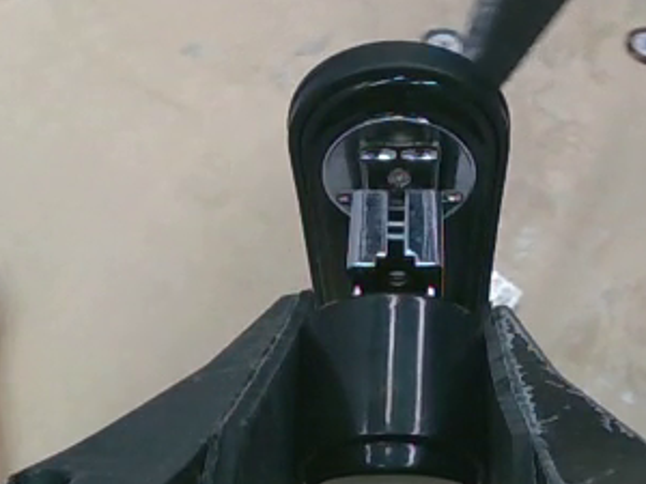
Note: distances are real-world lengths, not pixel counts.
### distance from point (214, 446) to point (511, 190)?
54.2cm

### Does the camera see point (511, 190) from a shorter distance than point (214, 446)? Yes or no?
no

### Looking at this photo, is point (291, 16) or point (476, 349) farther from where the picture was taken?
point (291, 16)

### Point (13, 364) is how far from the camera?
54.8cm

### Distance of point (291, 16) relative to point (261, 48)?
4.1cm

